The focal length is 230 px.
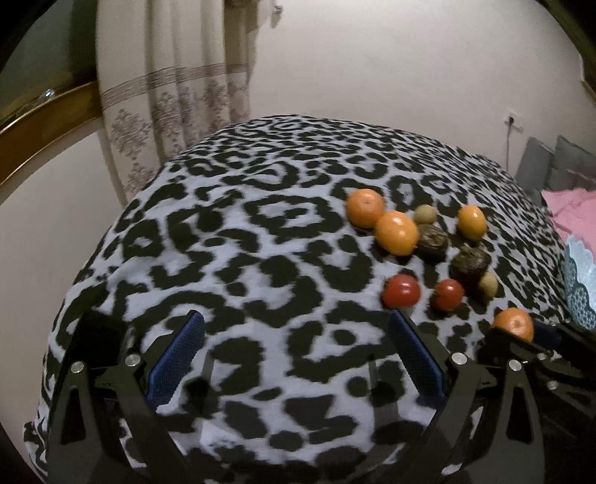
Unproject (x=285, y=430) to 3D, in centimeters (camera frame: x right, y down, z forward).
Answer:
(-0.5, 10.4, 9.8)

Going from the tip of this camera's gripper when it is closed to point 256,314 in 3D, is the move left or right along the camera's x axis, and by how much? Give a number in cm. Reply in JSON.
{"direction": "left", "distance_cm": 2.7}

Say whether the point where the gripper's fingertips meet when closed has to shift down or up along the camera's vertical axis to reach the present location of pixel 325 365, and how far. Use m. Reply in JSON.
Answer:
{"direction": "down", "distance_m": 0.041}

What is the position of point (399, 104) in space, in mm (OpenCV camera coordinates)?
(527, -720, 915)

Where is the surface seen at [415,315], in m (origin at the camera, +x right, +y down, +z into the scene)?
(0.094, 0.054, 0.155)

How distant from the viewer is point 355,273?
0.600 ft

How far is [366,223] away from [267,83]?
1.168 m

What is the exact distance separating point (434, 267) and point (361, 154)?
0.732 ft

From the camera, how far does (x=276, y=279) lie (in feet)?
0.580

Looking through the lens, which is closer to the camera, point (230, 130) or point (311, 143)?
point (311, 143)

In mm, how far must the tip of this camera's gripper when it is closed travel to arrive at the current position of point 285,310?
31

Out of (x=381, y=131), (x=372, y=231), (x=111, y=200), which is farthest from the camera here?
(x=111, y=200)

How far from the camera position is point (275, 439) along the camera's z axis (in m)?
0.093

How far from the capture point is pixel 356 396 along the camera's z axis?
11.4 cm

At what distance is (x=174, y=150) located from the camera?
1.768 feet

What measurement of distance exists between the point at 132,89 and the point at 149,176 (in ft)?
0.835

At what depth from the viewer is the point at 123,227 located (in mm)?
197

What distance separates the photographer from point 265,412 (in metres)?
0.106

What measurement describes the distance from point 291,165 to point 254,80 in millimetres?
1066

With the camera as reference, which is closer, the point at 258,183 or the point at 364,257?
the point at 364,257

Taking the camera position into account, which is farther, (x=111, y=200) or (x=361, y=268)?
(x=111, y=200)

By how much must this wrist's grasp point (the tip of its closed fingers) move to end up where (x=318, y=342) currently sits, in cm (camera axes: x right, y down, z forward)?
(1.5, 2.9, 1.1)

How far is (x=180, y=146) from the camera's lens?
21.48 inches

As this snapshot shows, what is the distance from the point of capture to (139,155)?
47.3 centimetres

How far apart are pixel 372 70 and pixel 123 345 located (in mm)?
1274

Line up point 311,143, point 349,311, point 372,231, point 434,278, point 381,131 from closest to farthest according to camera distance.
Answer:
point 349,311 < point 434,278 < point 372,231 < point 311,143 < point 381,131

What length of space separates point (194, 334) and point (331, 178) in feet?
0.787
